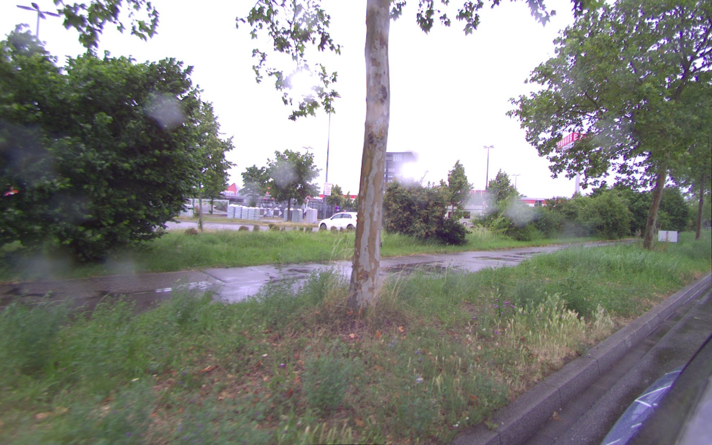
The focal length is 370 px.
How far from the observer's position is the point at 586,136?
1562 centimetres

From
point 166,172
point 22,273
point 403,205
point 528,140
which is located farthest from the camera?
point 403,205

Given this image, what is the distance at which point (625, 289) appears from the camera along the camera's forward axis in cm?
722

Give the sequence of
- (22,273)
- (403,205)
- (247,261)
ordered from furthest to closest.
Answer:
1. (403,205)
2. (247,261)
3. (22,273)

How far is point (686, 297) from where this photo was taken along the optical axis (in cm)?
704

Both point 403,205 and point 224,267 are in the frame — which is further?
point 403,205

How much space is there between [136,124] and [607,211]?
3403 cm

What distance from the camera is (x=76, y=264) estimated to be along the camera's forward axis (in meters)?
7.98

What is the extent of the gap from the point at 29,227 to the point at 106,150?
201 centimetres

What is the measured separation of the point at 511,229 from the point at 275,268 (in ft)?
58.1

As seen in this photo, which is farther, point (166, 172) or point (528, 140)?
point (528, 140)

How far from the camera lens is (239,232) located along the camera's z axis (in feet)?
50.9

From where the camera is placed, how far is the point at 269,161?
3620cm

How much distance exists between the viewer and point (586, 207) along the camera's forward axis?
30.3m

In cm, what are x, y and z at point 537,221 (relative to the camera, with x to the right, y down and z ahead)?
(1287, 22, 2539)

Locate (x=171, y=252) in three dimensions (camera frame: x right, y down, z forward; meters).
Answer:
(-4.61, 0.85, 9.47)

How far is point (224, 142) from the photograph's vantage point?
18.2 metres

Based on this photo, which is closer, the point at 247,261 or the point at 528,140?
the point at 247,261

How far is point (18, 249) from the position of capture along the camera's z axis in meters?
8.61

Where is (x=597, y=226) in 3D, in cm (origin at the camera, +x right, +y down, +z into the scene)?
(2052, 64, 3067)

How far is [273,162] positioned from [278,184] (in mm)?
2596

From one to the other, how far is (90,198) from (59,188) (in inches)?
32.7

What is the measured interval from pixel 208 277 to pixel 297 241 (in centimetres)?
698
